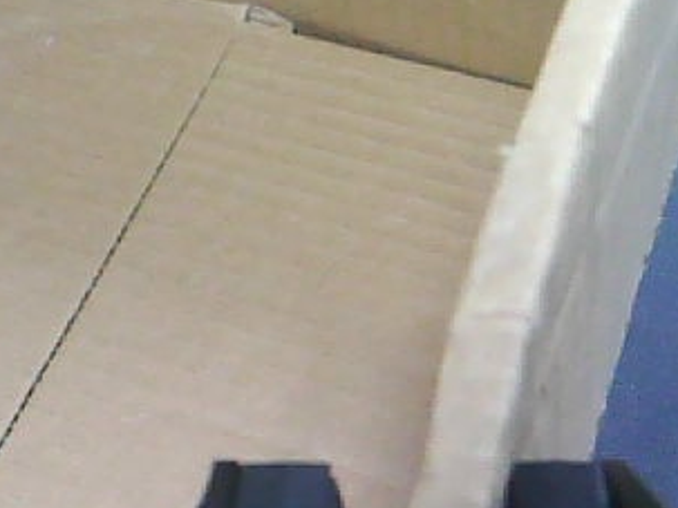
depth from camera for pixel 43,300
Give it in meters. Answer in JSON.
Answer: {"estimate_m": 0.333}
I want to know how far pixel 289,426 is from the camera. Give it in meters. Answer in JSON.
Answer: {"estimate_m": 0.300}
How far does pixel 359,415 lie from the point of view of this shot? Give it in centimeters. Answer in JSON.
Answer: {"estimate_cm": 30.0}
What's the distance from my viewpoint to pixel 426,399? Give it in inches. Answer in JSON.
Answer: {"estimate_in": 11.8}
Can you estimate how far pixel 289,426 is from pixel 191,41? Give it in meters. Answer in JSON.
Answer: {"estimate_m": 0.141}
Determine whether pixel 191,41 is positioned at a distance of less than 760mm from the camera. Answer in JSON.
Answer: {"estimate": true}
